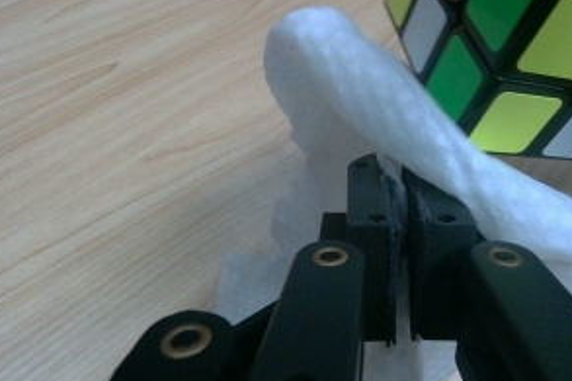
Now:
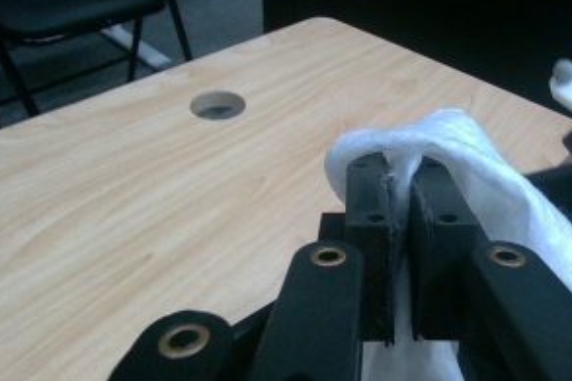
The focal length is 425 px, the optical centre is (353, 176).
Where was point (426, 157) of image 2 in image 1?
moved
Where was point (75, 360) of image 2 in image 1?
[14, 171]
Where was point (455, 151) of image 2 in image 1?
moved
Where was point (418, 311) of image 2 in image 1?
on the gripper
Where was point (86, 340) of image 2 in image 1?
[30, 151]
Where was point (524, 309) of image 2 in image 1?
on the gripper
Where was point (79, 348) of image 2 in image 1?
[19, 159]
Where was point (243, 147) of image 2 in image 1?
out of view
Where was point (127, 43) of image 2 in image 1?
out of view
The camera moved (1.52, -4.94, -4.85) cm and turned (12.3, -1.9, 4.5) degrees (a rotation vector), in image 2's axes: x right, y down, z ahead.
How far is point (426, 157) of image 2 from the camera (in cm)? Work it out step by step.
Match in image 1: it moved, so can't triangulate
Depth by eye ≈ 10.3 cm
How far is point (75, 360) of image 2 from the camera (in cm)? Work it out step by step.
Match in image 1: (14, 171)
Lens distortion: small
Corrected for the turn = (14, 171) rotated by (-12.3, 1.9, -4.5) degrees = (32, 289)
Parallax in y = 289 - 360 = -71 px
Pixels from centre = 289 - 176 = 113 px
Depth = (focal length × move down - pixels from centre × move ahead) / parallax = (425 × (-4.94) - 113 × (-4.85)) / (-71) = (-2099.5 - (-548.05)) / (-71) = -1551.45 / (-71) = 21.9 cm
